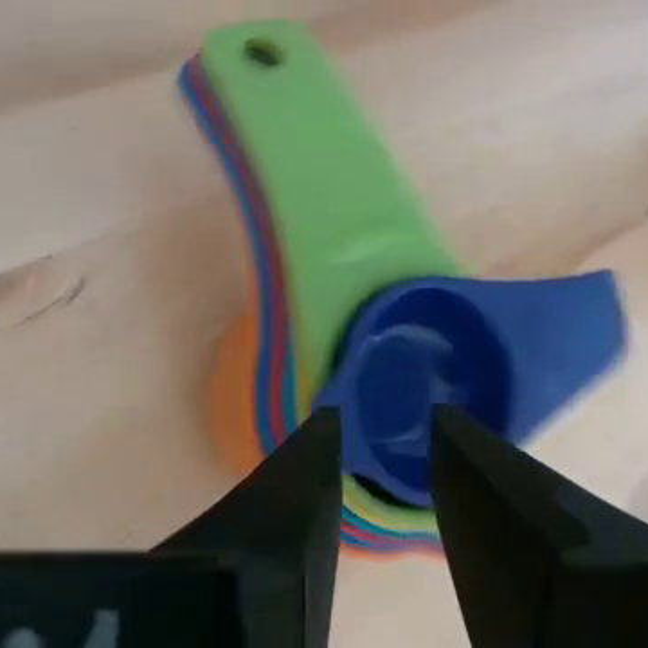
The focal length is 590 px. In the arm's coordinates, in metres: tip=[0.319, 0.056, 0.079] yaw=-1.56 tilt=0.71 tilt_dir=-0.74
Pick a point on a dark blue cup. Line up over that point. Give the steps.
Dark blue cup: at (405, 377)
Where the gripper would land: (220, 416)
Offset right in the image ≈ 0.024 m
Offset up in the image ≈ 0.012 m
Image right, in the arm's axes = (cos(yaw), sin(yaw)) = (cos(-1.56), sin(-1.56)) = (0.011, -1.000)
Image up, in the arm's axes = (-sin(yaw), cos(yaw)) = (1.000, 0.011)
Move = offset right × image right + offset up × image up = 0.024 × (0.011, -1.000) + 0.012 × (1.000, 0.011) = (0.012, -0.024) m
Goal = tip + move = (0.319, 0.056) + (0.012, -0.024) = (0.331, 0.032) m
Distance to move = √(0.012² + (-0.024)²) = 0.027 m
Already lined up (within 0.02 m)? 0.027 ≥ 0.02, so no
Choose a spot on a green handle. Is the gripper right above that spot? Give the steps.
Green handle: at (303, 198)
Where the gripper would land: (220, 416)
Offset right in the image ≈ -0.003 m
Offset up in the image ≈ 0.053 m
Image right, in the arm's axes = (cos(yaw), sin(yaw)) = (cos(-1.56), sin(-1.56)) = (0.011, -1.000)
Image up, in the arm's axes = (-sin(yaw), cos(yaw)) = (1.000, 0.011)
Move = offset right × image right + offset up × image up = -0.003 × (0.011, -1.000) + 0.053 × (1.000, 0.011) = (0.053, 0.004) m
Goal = tip + move = (0.319, 0.056) + (0.053, 0.004) = (0.372, 0.060) m
Distance to move = √(0.053² + 0.004²) = 0.053 m
Lined up (within 0.02 m)? 0.053 ≥ 0.02, so no
